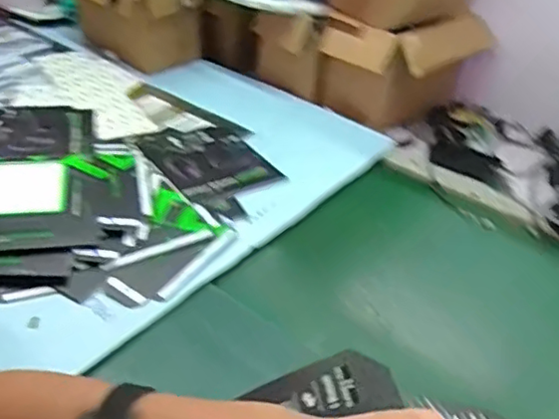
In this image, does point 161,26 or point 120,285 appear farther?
point 161,26

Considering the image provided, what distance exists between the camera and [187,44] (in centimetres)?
122.7

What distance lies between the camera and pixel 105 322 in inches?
25.85

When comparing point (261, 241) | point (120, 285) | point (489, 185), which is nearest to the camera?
point (120, 285)

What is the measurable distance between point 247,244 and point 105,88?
0.47 metres

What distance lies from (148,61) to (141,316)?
2.375ft

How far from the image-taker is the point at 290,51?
108.3 centimetres

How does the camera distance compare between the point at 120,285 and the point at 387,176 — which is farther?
the point at 387,176

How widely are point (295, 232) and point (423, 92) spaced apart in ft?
1.32

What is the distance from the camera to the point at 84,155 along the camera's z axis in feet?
2.86

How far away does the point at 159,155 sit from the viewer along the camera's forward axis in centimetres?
94.0

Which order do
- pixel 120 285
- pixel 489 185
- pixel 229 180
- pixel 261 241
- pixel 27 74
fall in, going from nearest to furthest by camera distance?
pixel 120 285 < pixel 261 241 < pixel 229 180 < pixel 489 185 < pixel 27 74

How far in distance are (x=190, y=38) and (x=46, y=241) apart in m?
0.62

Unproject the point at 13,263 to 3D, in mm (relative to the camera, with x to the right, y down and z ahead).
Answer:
(-291, 59, 680)

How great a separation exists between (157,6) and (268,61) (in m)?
0.22

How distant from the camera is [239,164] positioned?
0.93m

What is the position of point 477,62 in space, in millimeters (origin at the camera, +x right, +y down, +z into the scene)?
(370, -276, 1227)

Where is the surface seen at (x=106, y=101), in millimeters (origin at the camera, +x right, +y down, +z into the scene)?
(-292, -182, 1060)

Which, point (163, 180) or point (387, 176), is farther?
point (387, 176)

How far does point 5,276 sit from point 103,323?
0.12 metres

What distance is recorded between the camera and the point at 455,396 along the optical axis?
666 millimetres

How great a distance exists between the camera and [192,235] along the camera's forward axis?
77.4cm

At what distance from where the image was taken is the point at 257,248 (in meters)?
0.79
